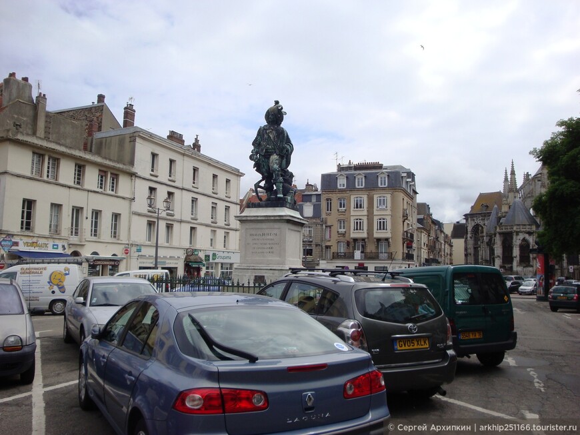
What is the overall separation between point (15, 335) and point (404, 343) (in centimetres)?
531

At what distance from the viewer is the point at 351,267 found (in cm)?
5497

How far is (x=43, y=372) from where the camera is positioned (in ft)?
25.4

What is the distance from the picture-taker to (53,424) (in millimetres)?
5160

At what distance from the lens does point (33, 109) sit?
32500 millimetres

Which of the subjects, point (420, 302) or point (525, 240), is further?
point (525, 240)

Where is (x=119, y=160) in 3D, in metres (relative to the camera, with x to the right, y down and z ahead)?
(-13.22, -4.45, 36.56)

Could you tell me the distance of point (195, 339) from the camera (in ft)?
11.5

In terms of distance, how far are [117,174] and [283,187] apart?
21.9m

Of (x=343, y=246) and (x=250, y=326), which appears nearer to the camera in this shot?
(x=250, y=326)

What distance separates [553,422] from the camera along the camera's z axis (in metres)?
5.39

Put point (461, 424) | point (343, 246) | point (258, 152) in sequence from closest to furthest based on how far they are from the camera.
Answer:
point (461, 424), point (258, 152), point (343, 246)

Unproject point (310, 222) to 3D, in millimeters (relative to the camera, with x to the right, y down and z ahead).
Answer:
(2616, 686, 60625)

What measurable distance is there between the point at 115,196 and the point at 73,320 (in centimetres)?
2648

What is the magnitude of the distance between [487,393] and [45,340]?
31.5 ft

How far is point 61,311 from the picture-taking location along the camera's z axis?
744 inches

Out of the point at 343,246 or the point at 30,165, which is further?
the point at 343,246

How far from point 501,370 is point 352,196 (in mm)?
50394

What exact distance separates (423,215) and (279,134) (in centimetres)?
6660

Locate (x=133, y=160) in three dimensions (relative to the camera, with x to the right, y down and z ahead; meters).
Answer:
(-12.08, -4.38, 36.41)

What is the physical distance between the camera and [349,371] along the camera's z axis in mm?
3520

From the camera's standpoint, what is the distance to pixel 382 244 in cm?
5703

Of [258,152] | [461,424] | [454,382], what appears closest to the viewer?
[461,424]
